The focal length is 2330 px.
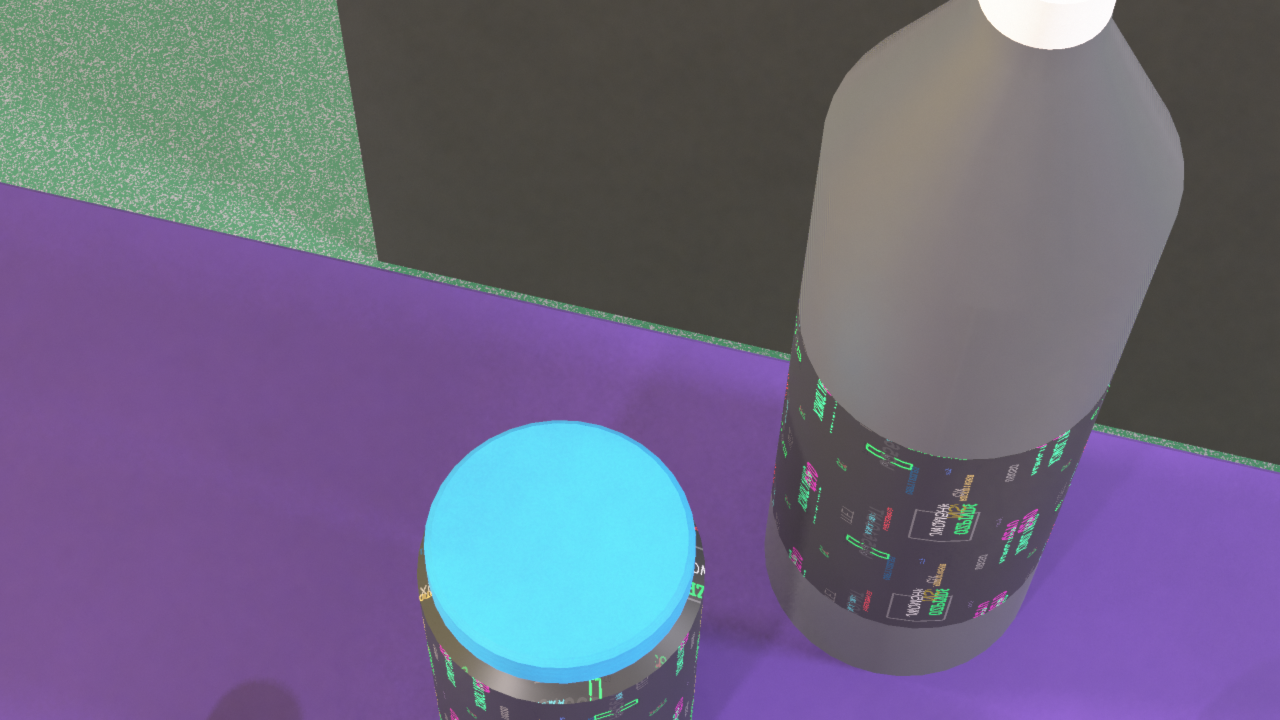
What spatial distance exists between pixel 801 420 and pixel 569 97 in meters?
0.69

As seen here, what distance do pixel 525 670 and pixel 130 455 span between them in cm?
22.7

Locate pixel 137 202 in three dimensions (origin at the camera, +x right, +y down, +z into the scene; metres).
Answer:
(-0.337, -0.105, 1.560)

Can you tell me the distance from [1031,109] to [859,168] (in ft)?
0.16

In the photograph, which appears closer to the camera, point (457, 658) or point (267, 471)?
point (457, 658)

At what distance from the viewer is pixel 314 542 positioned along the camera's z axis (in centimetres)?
76.8

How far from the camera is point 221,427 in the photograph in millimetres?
788

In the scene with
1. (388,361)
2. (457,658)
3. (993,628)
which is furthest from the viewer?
(388,361)

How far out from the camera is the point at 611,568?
620mm

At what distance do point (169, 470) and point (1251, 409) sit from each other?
2.748 ft

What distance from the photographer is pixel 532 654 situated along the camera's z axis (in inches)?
23.92

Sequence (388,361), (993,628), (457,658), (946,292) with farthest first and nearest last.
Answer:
(388,361)
(993,628)
(457,658)
(946,292)

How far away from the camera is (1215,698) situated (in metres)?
0.75

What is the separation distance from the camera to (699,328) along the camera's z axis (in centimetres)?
151.1

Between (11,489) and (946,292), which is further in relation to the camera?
(11,489)

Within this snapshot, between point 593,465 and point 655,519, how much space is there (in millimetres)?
23

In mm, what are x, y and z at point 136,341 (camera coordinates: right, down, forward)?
(-174, -6, 804)

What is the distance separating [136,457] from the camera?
782 millimetres

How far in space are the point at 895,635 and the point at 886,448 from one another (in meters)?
0.12

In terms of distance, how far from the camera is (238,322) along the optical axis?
80.8 cm

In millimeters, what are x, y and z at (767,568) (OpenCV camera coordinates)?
(42, 68, 763)

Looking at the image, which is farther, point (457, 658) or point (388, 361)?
point (388, 361)

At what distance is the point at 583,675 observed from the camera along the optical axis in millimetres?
614
